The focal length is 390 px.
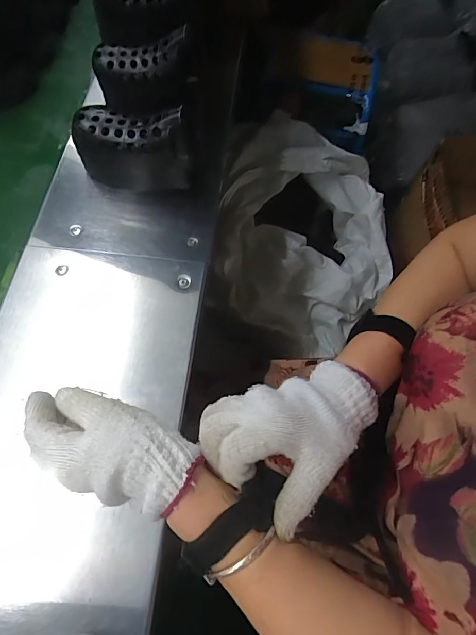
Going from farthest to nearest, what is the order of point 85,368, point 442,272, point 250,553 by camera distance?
1. point 85,368
2. point 442,272
3. point 250,553

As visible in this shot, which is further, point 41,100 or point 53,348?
point 41,100

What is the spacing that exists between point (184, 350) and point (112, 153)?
267 mm

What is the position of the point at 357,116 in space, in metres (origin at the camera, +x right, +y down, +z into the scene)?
(0.312, -0.523, 1.024)

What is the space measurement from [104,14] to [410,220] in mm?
940

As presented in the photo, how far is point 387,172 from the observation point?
4.430ft

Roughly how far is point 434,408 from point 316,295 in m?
0.590

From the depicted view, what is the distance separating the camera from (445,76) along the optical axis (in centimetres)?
136.7

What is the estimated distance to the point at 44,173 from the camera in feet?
2.016

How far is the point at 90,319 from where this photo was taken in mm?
472

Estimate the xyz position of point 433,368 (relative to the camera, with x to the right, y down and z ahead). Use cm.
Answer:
(14.4, 3.8, 29.0)

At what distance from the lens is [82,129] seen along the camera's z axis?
487 millimetres

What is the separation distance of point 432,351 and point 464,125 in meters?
1.304

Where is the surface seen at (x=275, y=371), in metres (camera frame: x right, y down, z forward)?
(0.061, 0.088, 0.637)

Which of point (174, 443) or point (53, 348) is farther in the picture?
point (53, 348)

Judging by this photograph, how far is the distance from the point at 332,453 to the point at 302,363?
32.5cm

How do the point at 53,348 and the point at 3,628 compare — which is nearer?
the point at 3,628

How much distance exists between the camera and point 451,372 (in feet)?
0.911

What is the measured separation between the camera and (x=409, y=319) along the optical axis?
0.359 meters

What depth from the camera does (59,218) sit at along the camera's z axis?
20.67 inches

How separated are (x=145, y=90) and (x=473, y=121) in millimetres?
1195

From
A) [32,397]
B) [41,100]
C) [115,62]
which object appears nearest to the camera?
[32,397]

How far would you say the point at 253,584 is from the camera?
0.849 feet
